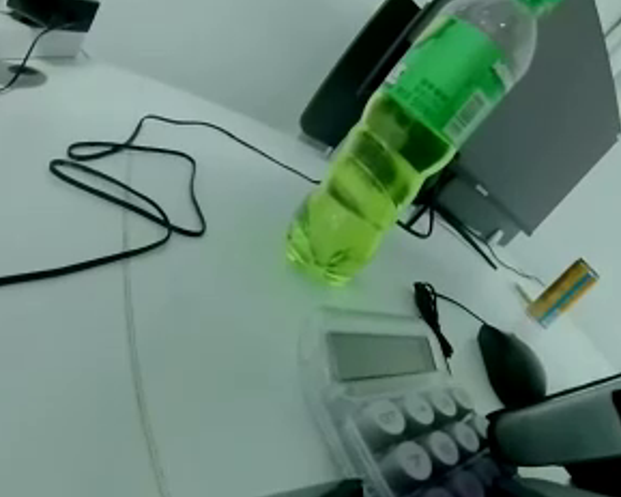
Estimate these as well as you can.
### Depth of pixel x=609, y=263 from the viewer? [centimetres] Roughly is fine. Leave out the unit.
76

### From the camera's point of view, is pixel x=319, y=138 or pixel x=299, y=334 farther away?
pixel x=319, y=138

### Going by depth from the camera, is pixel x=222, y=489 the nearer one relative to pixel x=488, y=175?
yes

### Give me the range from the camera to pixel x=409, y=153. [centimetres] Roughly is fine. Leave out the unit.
18

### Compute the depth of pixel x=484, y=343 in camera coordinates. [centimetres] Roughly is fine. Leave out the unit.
25

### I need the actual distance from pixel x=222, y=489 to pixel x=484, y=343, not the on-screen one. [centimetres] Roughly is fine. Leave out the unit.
25

